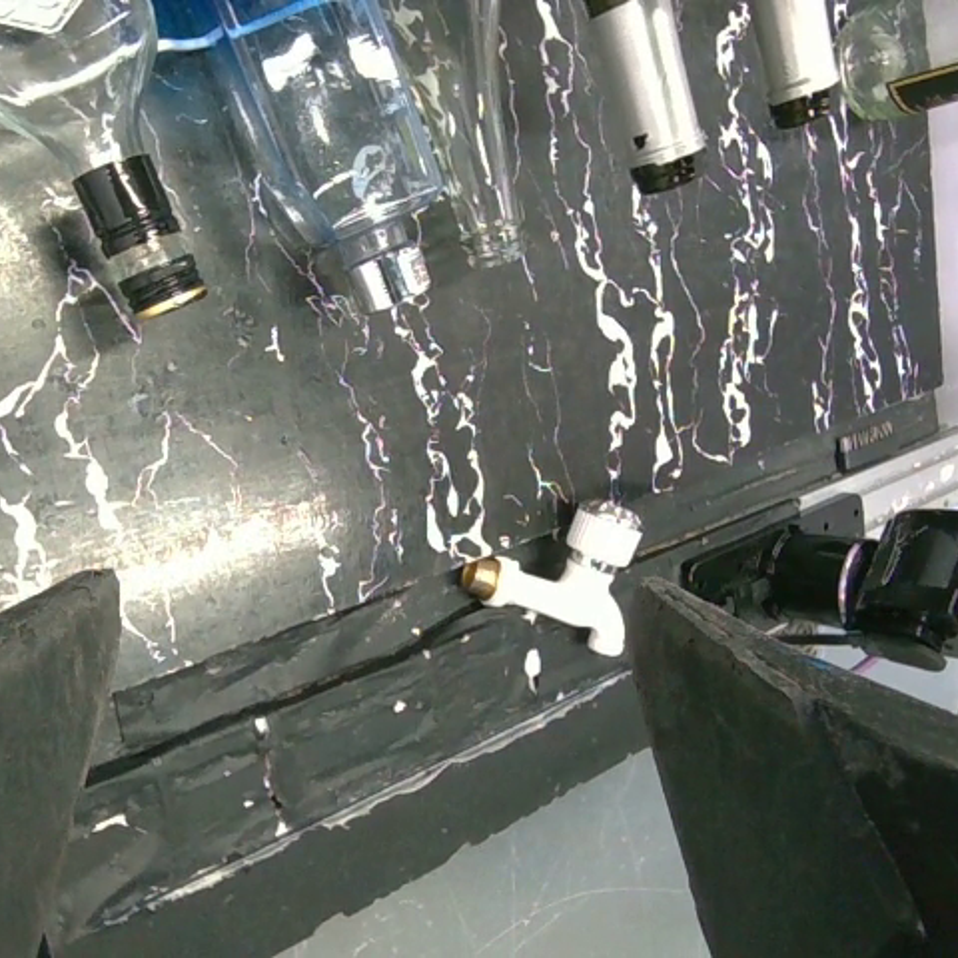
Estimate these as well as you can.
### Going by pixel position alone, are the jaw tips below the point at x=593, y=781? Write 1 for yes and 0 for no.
0

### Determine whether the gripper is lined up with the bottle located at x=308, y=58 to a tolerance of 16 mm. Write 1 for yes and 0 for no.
0

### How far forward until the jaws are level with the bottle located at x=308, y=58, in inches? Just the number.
9.6

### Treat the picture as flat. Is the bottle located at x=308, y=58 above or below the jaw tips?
above

